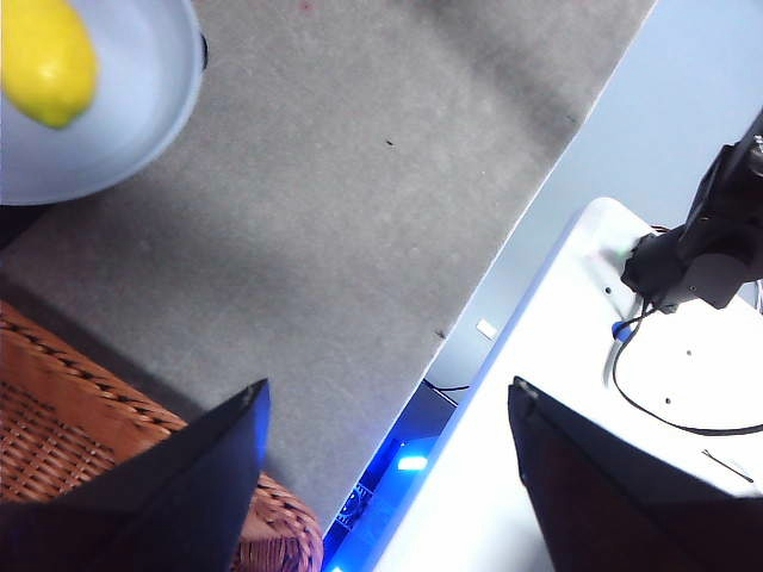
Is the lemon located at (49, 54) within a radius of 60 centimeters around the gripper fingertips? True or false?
True
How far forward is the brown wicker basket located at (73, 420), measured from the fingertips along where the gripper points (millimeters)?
About 160 millimeters along the axis.
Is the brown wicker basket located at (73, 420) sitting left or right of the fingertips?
Should be left.
